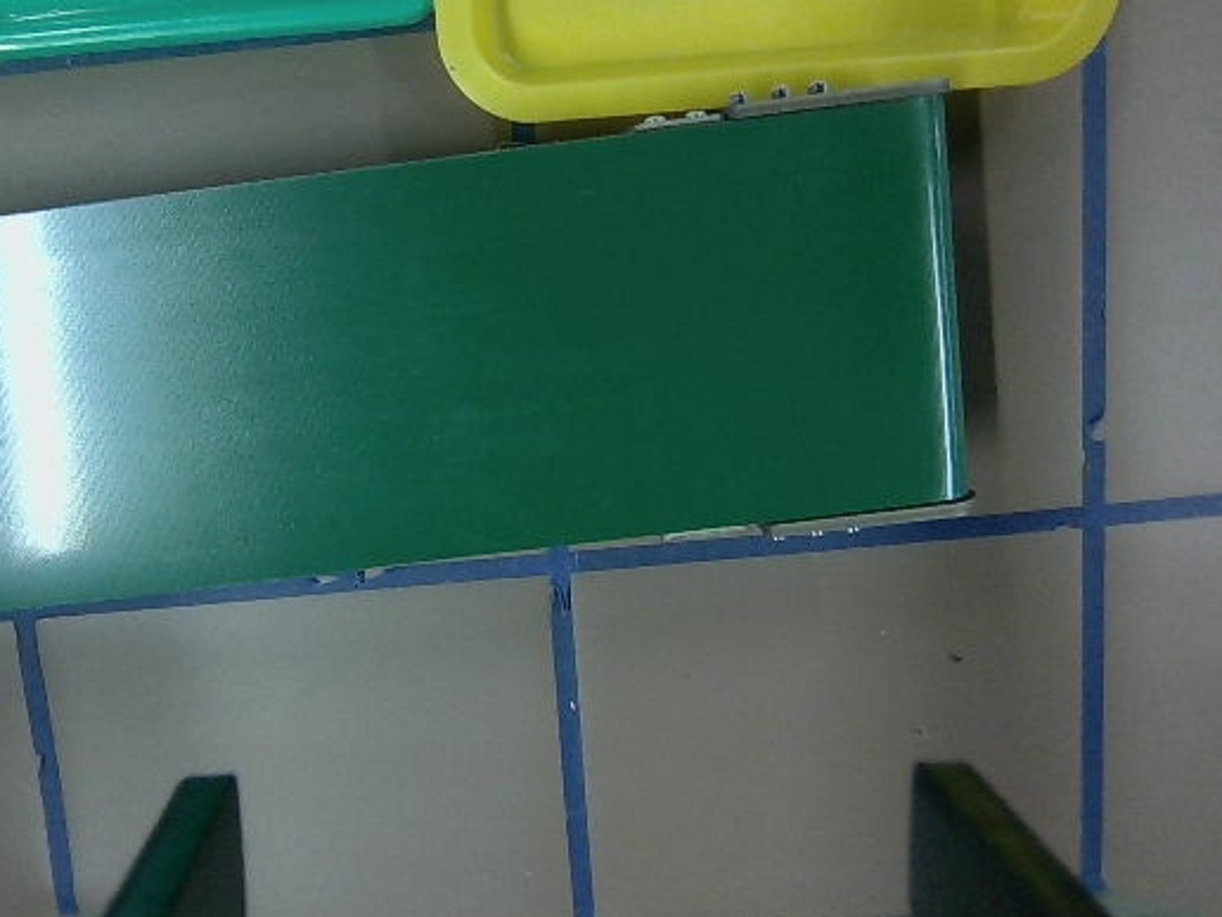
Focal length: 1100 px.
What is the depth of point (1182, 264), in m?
0.472
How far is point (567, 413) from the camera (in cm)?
41.4
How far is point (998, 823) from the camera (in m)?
0.126
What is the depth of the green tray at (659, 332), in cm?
41.3
